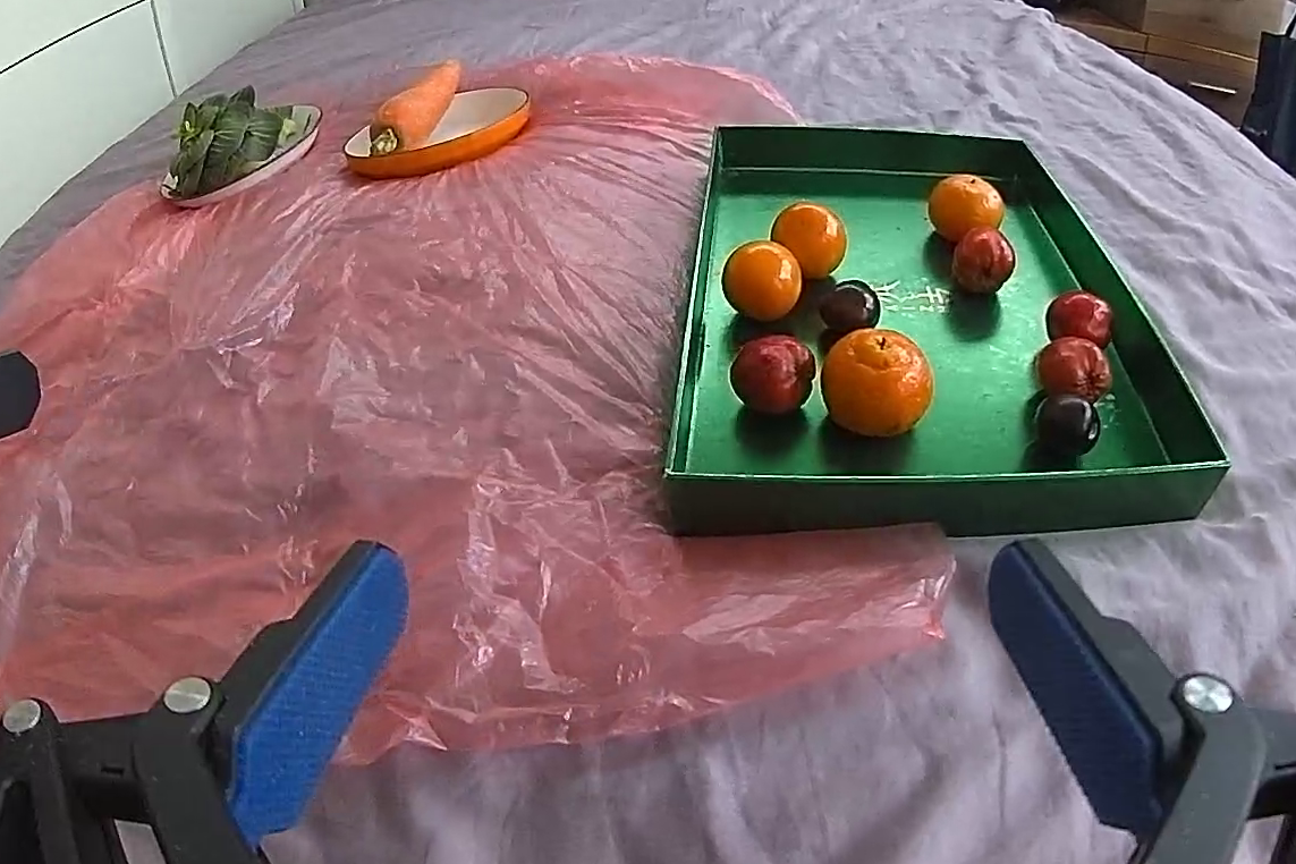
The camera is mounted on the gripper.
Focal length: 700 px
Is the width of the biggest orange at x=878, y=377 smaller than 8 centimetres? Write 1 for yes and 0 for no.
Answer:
1
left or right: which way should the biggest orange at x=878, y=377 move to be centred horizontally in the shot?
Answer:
Left.
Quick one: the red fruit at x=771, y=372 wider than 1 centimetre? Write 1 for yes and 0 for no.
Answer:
1
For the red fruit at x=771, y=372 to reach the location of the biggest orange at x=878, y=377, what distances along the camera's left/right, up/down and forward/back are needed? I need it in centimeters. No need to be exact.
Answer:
Right by 4 centimetres, down by 0 centimetres, back by 1 centimetre.
